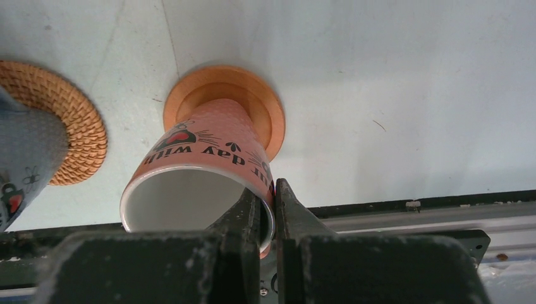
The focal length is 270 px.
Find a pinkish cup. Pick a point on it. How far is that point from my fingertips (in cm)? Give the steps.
Where the fingertips would meet: at (268, 185), depth ~ 14.9 cm
Pinkish cup: at (205, 161), depth ~ 10.8 cm
Forward = object depth - fingertip depth = 10.8 - 14.9 = -4.1 cm
Right of the fingertips ~ -2.5 cm
Down from the fingertips ~ -1.4 cm
Straight-line distance = sqrt(forward**2 + right**2 + down**2) = sqrt((-4.1)**2 + (-2.5)**2 + (-1.4)**2) = 5.0 cm
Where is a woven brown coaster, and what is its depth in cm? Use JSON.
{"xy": [38, 88], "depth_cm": 18.4}
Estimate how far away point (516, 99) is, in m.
0.205
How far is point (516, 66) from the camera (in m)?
0.192
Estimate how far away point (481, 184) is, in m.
0.246
